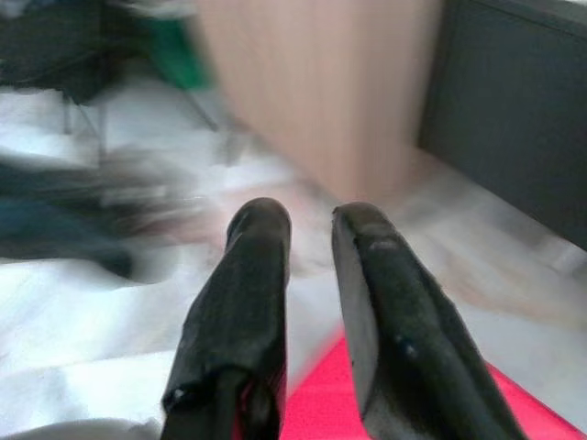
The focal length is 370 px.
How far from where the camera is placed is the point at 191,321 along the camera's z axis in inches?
2.51

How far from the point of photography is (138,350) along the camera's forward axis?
865mm

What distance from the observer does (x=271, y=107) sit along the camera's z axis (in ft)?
2.94

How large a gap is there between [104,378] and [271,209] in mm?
943

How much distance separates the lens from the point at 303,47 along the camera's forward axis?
0.62 m

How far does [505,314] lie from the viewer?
80.7cm

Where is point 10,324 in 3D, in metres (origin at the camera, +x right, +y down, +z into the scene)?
(-0.746, 0.287, 0.976)

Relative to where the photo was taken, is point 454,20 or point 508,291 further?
point 508,291

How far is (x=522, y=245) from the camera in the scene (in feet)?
2.87

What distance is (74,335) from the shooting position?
918 mm

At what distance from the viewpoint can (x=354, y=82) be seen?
0.56m

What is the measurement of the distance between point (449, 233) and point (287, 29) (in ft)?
2.02

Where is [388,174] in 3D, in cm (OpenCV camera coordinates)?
(22.0, -9.4, 82.6)

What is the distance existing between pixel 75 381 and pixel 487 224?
1063mm

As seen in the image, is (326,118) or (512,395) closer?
(512,395)

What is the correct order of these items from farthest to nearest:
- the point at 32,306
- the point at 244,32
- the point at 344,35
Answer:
the point at 32,306 > the point at 244,32 > the point at 344,35

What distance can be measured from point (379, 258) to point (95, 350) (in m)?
1.00

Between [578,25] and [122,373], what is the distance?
1025 mm

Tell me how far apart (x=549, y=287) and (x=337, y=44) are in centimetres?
72.2

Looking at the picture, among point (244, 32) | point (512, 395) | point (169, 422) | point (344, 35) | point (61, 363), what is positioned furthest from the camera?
point (61, 363)

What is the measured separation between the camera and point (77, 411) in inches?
32.06

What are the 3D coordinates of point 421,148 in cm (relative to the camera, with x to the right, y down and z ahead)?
(29.1, -15.0, 81.3)

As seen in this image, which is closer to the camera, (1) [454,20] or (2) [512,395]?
(2) [512,395]
